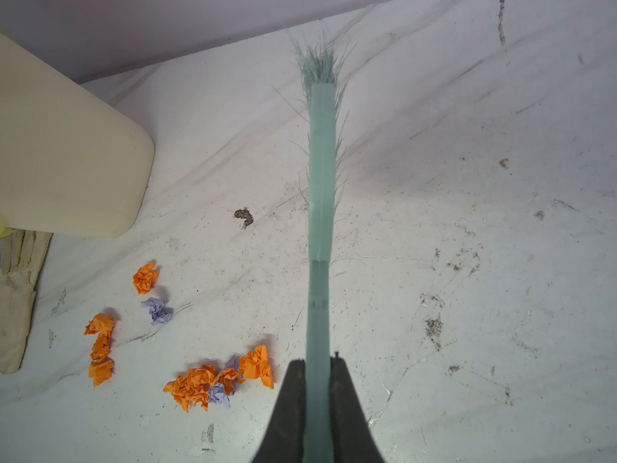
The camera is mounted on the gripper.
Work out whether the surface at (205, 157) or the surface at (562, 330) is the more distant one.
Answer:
The surface at (205, 157)
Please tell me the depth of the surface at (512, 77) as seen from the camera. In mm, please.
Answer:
~265 millimetres
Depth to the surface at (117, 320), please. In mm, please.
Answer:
~400 millimetres
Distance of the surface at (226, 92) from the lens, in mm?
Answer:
~404 millimetres
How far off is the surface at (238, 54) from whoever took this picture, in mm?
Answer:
~409 millimetres
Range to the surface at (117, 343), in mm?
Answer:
~392 millimetres
